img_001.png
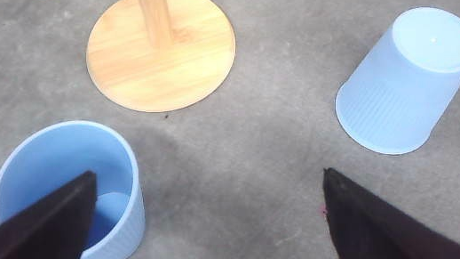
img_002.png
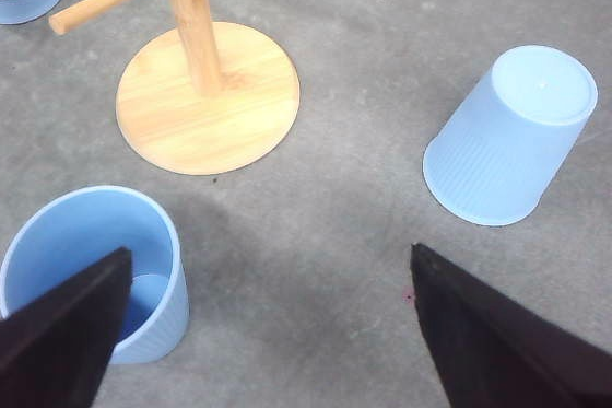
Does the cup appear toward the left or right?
right

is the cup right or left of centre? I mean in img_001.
right

